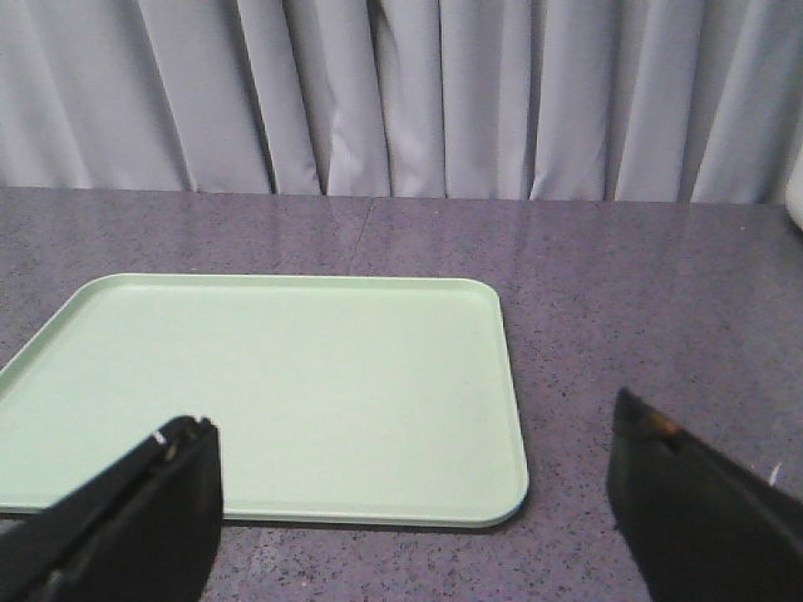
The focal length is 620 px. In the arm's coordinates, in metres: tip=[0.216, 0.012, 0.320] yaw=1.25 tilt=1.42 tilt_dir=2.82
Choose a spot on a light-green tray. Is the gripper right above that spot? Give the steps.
Light-green tray: pixel (358, 395)
Spot straight below the gripper: below the picture
Error right in the picture ≈ -0.043 m
Error up in the picture ≈ 0.264 m
Picture right, in the arm's axes = (cos(yaw), sin(yaw)) = (cos(1.25), sin(1.25)) = (0.315, 0.949)
Picture up, in the arm's axes = (-sin(yaw), cos(yaw)) = (-0.949, 0.315)
Move = error right × picture right + error up × picture up = -0.043 × (0.315, 0.949) + 0.264 × (-0.949, 0.315) = (-0.264, 0.042) m
Target = tip + move = (0.216, 0.012) + (-0.264, 0.042) = (-0.048, 0.054) m
Distance to move = √((-0.264)² + 0.042²) = 0.267 m
Lined up (within 0.02 m)? 0.267 ≥ 0.02, so no
